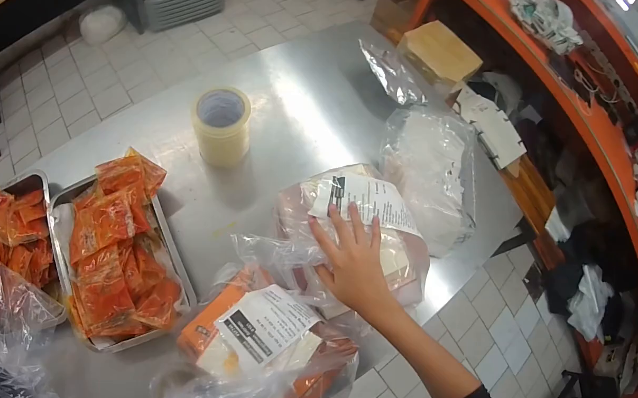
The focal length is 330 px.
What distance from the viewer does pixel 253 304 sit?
1.189 ft

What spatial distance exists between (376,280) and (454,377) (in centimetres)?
17.1

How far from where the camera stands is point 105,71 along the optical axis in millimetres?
1537

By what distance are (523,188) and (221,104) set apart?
4.453 ft

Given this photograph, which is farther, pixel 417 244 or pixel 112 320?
pixel 417 244

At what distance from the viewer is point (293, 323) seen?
0.362 m

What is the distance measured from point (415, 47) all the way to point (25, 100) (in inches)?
86.32

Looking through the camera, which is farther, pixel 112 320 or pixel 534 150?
pixel 534 150

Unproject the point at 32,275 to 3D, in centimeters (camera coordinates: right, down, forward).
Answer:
(-48.5, 13.7, 38.6)

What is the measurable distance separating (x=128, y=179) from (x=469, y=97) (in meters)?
1.437

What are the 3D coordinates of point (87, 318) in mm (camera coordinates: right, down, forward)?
(-353, 191, 388)

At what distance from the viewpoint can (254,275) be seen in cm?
43.7

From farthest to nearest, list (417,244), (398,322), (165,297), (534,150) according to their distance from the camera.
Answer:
(534,150)
(417,244)
(165,297)
(398,322)

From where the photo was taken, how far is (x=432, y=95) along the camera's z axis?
0.797 m

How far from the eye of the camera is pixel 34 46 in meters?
1.414

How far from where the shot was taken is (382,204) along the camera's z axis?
49.9cm

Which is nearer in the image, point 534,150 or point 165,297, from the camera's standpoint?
point 165,297

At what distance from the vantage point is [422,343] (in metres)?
0.366

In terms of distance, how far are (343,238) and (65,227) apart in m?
0.485

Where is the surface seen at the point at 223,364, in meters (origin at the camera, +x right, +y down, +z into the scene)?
(-0.103, 0.192, 0.329)

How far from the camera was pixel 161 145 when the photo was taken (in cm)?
59.0

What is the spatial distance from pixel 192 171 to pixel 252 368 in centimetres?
39.0

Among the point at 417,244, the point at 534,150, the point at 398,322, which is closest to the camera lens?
the point at 398,322
